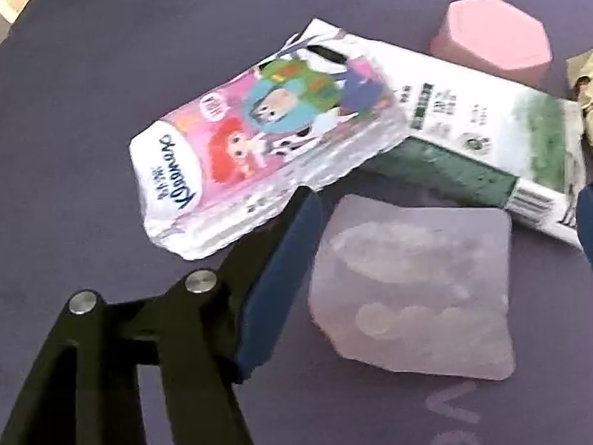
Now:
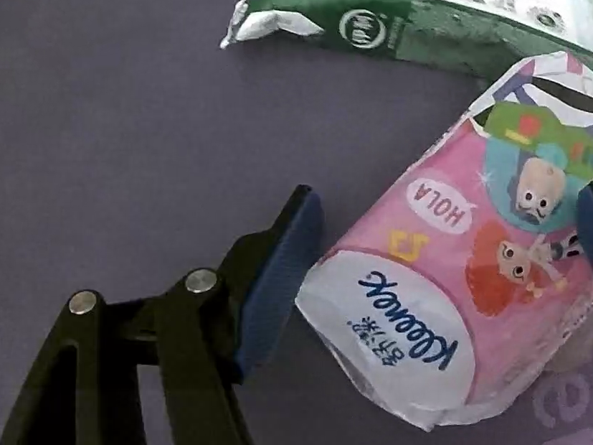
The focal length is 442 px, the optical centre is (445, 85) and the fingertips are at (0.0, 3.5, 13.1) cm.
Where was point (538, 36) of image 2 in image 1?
[461, 159]
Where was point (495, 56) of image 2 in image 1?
[426, 172]
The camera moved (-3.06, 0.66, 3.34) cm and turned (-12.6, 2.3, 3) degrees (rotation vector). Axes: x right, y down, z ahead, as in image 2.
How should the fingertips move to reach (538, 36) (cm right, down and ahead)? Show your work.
Match in image 1: (461, 159)
Lens distortion: small
Without the rotation = (461, 159) rotated by (12.6, -2.3, -3) degrees = (444, 61)
Shift in x = 444 - 538 = -94 px
Pixels from centre = 444 - 445 = -1 px
Depth = (focal length · move right - pixels from centre · move ahead) / shift = (442 · (-3.06) - (-1) · 3.34) / (-94) = (-1352.52 - (-3.34)) / (-94) = -1349.18 / (-94) = 14.4 cm
Right of the camera = (x - centre x) · depth / focal length = (538 - 445) · 14.4 / 442 = 3.0 cm
Down from the camera = (y - centre y) · depth / focal length = (36 - 85) · 14.4 / 442 = -1.6 cm
Offset = (right, down, depth) - fingertips = (3.0, -1.6, 14.4) - (0.0, 3.5, 13.1) = (3.0, -5.1, 1.3) cm
If I closed now, would that point be between the fingertips? no
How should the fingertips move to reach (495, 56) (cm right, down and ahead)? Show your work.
Match in image 1: (426, 172)
Lens distortion: small
Without the rotation = (426, 172) rotated by (12.6, -2.3, -3) degrees = (411, 75)
Shift in x = 411 - 495 = -84 px
Pixels from centre = 411 - 445 = -34 px
Depth = (focal length · move right - pixels from centre · move ahead) / shift = (442 · (-3.06) - (-34) · 3.34) / (-84) = (-1352.52 - (-113.56)) / (-84) = -1238.96 / (-84) = 14.7 cm
Right of the camera = (x - centre x) · depth / focal length = (495 - 445) · 14.7 / 442 = 1.7 cm
Down from the camera = (y - centre y) · depth / focal length = (56 - 85) · 14.7 / 442 = -1.0 cm
Offset = (right, down, depth) - fingertips = (1.7, -1.0, 14.7) - (0.0, 3.5, 13.1) = (1.7, -4.5, 1.6) cm
If I closed now, would that point be between the fingertips? no
